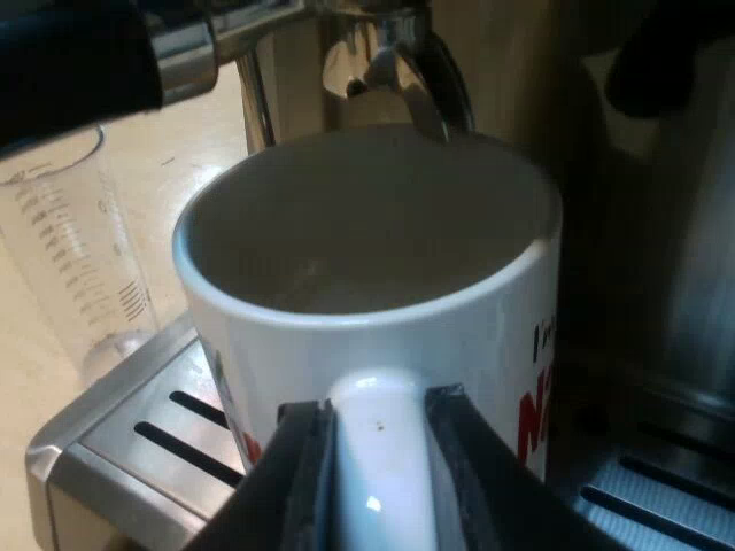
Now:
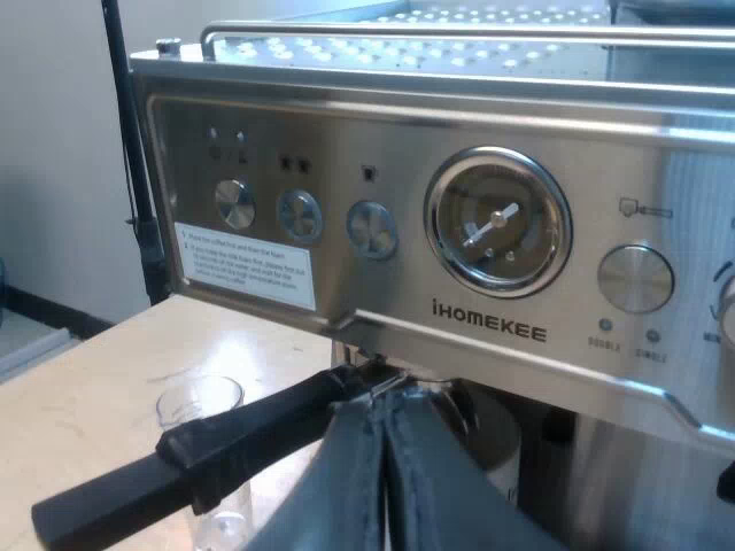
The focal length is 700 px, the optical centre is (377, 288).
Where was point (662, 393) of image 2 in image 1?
out of view
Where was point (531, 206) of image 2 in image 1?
out of view
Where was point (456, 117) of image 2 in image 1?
out of view
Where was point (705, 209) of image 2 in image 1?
out of view
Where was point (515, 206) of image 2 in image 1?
out of view
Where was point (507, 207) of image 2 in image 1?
out of view
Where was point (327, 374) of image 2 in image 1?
out of view
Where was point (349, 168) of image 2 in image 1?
out of view
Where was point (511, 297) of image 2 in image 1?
out of view
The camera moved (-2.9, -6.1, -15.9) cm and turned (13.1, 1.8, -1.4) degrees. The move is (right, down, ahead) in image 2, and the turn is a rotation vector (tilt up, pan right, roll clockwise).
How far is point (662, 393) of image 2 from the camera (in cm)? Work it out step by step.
Same point in image 1: out of view, so can't triangulate
Estimated depth ≈ 20.1 cm
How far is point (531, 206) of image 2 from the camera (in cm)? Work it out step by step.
Same point in image 1: out of view, so can't triangulate
Estimated depth ≈ 20.5 cm
